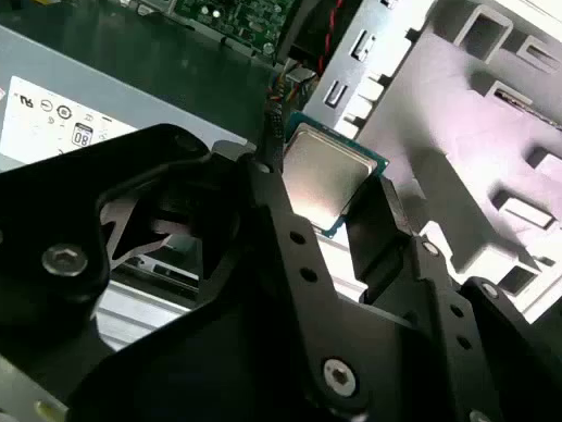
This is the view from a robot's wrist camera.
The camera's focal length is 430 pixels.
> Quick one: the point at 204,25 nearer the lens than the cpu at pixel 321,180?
No.
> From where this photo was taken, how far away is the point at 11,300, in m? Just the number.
0.062
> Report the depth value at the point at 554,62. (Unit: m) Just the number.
0.328
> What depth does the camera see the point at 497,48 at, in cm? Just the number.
29.1
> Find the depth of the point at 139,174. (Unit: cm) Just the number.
9.3
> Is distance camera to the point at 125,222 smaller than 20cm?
Yes.
